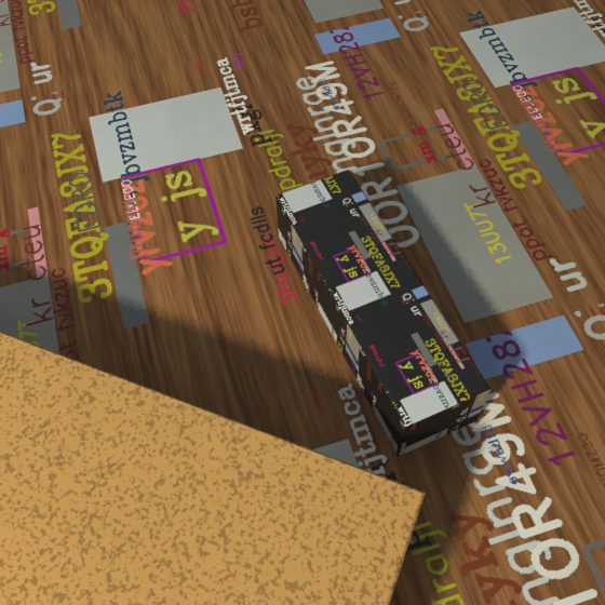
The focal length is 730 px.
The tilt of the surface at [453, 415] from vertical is 0 degrees.
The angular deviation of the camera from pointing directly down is 32 degrees.
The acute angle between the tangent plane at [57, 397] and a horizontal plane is 0 degrees.
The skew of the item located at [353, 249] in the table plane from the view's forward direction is 22 degrees.
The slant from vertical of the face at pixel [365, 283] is 90 degrees.
